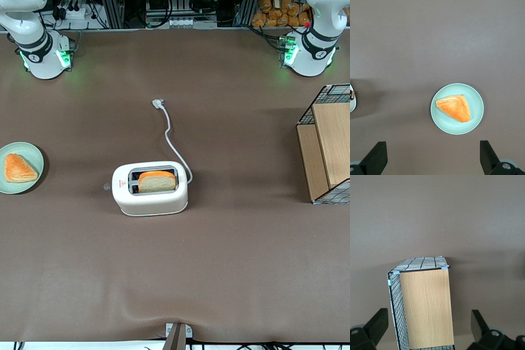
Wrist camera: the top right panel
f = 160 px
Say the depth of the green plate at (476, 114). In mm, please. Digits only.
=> 600
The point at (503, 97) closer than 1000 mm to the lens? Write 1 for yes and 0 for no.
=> 1
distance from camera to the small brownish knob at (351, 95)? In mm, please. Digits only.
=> 581
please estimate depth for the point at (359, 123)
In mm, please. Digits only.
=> 639
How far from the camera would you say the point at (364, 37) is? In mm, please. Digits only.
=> 589
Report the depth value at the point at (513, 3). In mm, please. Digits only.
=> 548
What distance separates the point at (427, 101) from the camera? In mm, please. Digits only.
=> 614
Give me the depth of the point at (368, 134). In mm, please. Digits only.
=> 645
